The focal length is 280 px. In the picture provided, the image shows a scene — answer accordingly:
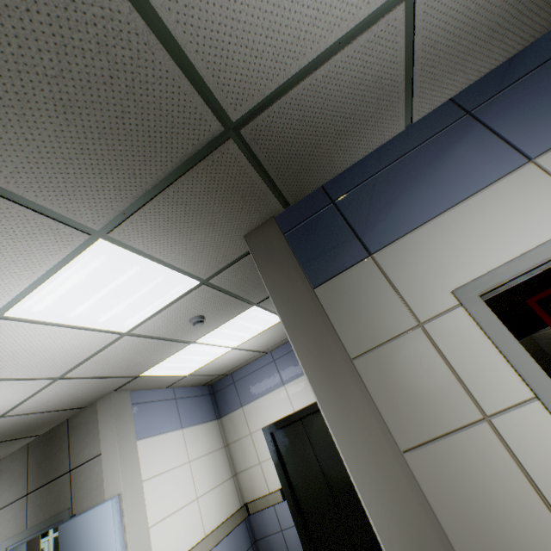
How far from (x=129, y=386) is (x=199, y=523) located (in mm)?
2204

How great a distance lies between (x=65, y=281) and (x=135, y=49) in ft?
4.88

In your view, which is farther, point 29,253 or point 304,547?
point 304,547

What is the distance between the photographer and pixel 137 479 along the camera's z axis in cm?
354

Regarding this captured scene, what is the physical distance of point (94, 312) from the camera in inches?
88.3

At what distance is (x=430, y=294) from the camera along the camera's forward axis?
5.10 ft

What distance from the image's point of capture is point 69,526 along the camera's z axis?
3.37 m

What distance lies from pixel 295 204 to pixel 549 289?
3859 millimetres

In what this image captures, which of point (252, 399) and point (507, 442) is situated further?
point (252, 399)

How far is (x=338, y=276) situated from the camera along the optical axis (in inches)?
71.0

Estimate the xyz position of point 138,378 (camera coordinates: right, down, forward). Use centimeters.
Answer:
(-192, 144, 386)

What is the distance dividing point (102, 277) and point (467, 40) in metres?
2.70

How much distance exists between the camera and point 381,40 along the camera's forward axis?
53.8 inches

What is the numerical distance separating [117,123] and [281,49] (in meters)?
0.80

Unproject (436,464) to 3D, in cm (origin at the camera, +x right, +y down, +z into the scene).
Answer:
(77, 91, 132)

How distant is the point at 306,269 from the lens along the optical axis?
75.4 inches

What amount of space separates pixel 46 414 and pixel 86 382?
985 millimetres

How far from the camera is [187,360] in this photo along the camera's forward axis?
4043 millimetres

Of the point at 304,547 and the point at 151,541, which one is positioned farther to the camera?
the point at 304,547

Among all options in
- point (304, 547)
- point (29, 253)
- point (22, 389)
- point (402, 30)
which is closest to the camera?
point (402, 30)

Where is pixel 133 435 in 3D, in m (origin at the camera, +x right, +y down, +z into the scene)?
(-1.96, 2.21, 3.81)

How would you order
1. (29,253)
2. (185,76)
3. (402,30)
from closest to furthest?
(185,76) → (402,30) → (29,253)

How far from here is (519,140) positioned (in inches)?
63.2
